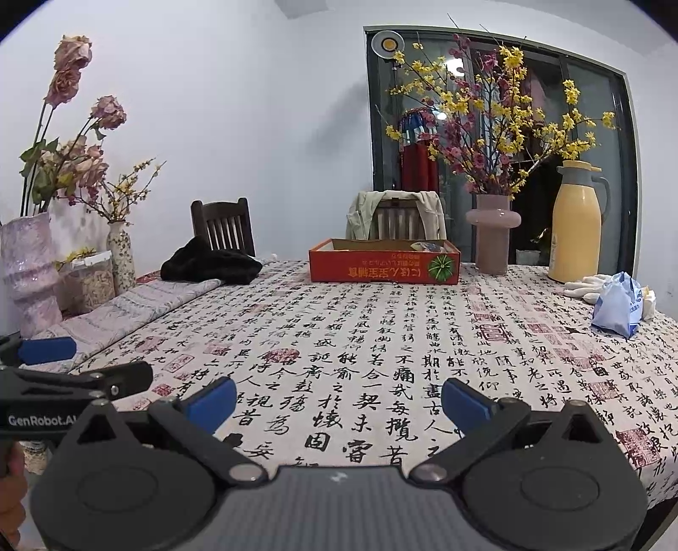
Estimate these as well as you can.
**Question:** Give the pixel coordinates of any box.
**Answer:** [384, 267]

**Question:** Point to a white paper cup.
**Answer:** White paper cup not found.

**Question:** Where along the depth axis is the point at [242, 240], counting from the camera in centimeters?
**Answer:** 146 cm.

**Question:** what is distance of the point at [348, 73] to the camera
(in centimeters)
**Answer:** 185 cm.

